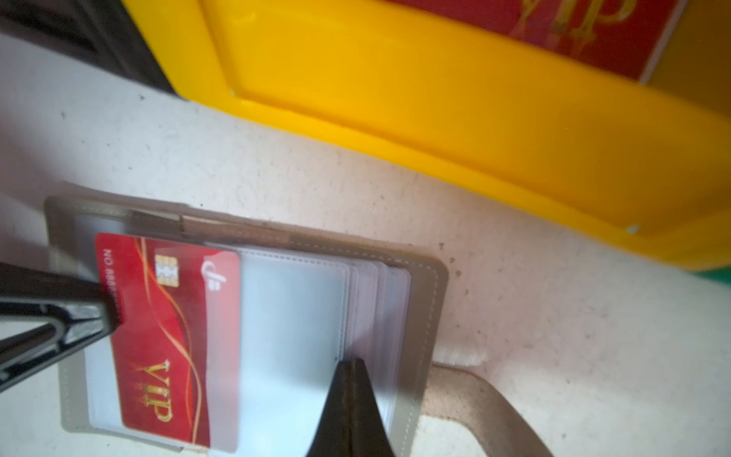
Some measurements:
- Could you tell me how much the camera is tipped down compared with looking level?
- 77 degrees
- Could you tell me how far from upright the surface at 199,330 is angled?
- 89 degrees
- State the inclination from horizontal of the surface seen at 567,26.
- 1 degree
